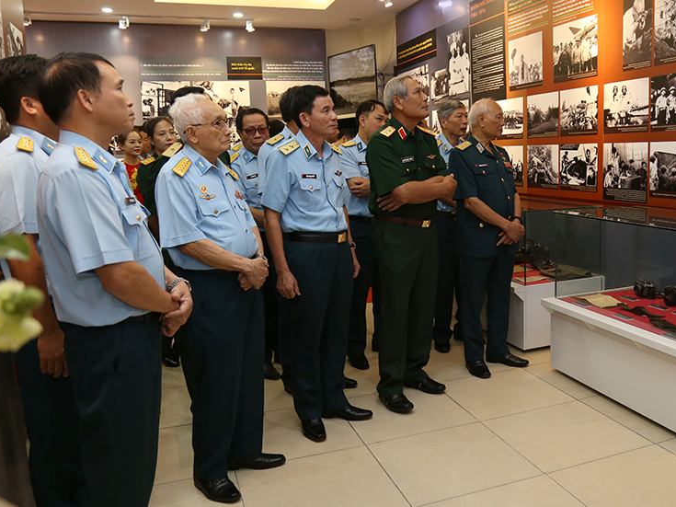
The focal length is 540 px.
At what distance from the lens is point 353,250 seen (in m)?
3.40

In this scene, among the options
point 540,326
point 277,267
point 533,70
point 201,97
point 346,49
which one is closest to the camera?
point 201,97

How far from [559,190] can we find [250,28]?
5957 millimetres

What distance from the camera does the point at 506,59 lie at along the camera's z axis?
5463 mm

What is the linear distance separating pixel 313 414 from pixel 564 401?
1486mm

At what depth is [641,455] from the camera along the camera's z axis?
254 cm

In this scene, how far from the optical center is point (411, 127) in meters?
3.14

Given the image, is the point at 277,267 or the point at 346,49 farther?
the point at 346,49

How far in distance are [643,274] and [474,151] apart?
4.18ft

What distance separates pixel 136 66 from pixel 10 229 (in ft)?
25.8

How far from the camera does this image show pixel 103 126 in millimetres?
1640

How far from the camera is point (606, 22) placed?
410 cm

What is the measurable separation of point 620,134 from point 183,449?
376 cm

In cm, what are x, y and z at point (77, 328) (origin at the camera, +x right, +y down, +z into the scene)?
(-78, 23, 162)

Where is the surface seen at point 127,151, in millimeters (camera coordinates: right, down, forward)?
(-2010, -975, 5149)

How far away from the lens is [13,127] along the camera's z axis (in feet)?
6.53

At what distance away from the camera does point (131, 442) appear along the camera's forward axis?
168 centimetres

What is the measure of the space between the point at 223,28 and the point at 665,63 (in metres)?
7.23

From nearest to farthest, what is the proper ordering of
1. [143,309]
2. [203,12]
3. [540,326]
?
[143,309], [540,326], [203,12]

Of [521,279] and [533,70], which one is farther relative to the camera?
[533,70]

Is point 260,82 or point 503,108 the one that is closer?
point 503,108

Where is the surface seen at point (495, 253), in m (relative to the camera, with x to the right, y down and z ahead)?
(1.07, 0.00, 3.64)

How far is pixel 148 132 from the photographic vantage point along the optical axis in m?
4.28
